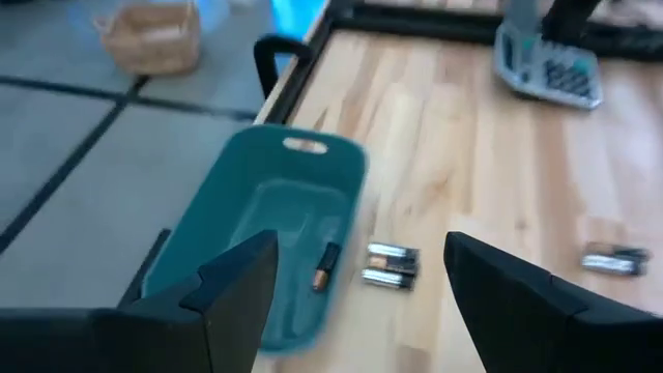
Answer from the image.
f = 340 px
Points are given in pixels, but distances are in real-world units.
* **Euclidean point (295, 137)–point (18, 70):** 106.1 inches
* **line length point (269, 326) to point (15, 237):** 64.7 inches
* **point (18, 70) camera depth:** 82.2 inches
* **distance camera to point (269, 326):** 12.2 inches
